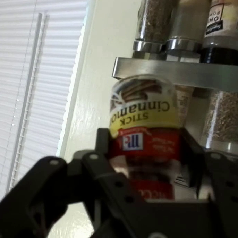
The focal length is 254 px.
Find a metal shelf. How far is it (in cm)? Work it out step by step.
Location: (216, 77)
Edges: (212, 89), (214, 64)
Size in the image = √((214 - 212)² + (89 - 64)²) = 25 px
Physical size ≈ 2.4 cm
Distance = focal length · physical size / size in the image = 254 · 2.4 / 25 = 24.4 cm
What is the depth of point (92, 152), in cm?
12.6
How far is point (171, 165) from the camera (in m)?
0.141
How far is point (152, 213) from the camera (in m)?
0.078
